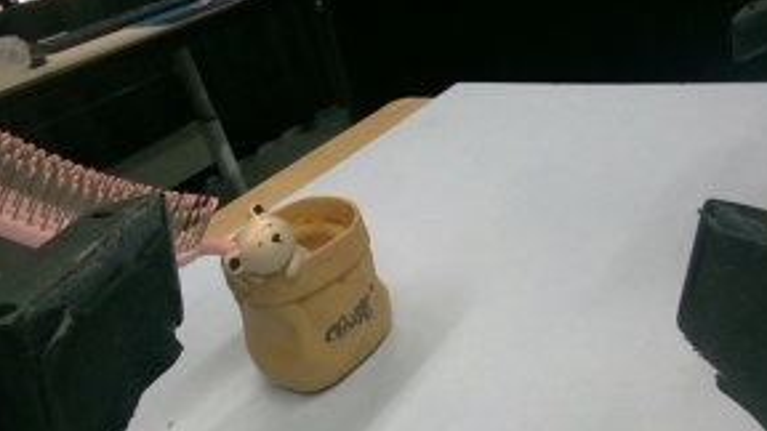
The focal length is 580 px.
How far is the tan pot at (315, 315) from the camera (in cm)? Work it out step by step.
Real span: about 7.2 cm
Opposite edges: (243, 317), (374, 273)
Span in pixels = sqrt((374 - 243)^2 + (317 - 273)^2) = 138 px
Distance = focal length * real span / span in pixels = 580 * 7.2 / 138 = 30.3 cm
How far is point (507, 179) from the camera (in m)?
0.462
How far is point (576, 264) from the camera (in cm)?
35.1
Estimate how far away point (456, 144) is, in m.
0.543
